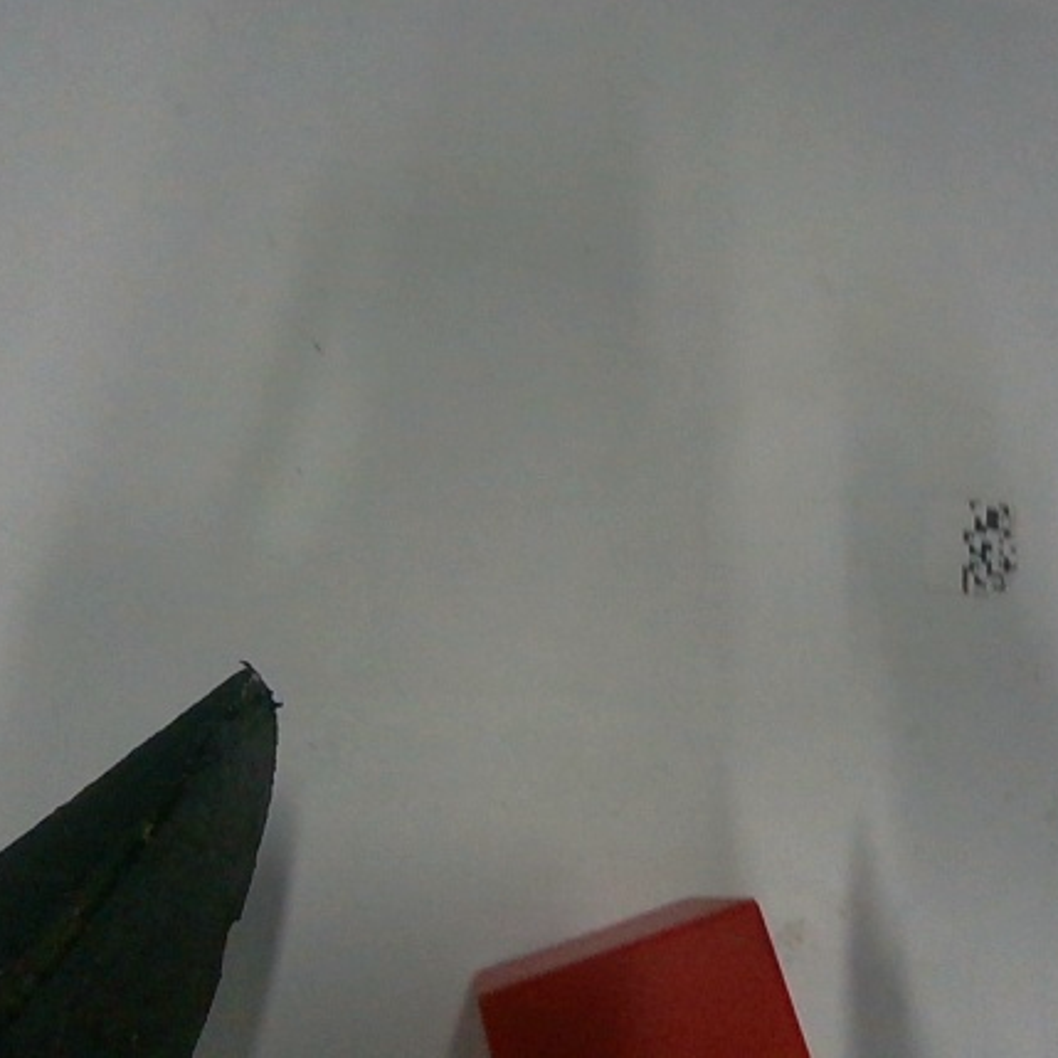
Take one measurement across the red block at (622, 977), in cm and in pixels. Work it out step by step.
Physical size: about 4.3 cm
Opposite edges: (474, 977), (783, 977)
Size in the image = 783 - 474 = 309 px
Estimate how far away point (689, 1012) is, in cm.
12.0
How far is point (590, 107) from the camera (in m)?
0.21
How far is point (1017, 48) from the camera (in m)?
0.24
